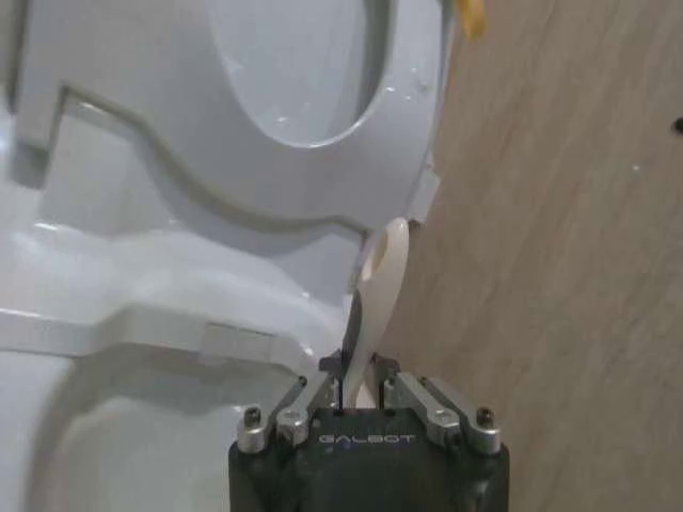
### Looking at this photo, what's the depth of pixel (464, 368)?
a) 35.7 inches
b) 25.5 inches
b) 25.5 inches

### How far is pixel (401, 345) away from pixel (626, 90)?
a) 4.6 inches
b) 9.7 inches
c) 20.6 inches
c) 20.6 inches

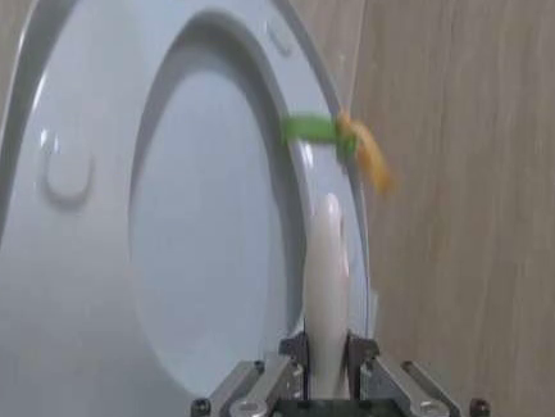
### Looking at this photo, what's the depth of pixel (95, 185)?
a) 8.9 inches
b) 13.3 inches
b) 13.3 inches

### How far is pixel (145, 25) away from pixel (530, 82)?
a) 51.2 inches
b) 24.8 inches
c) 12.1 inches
b) 24.8 inches

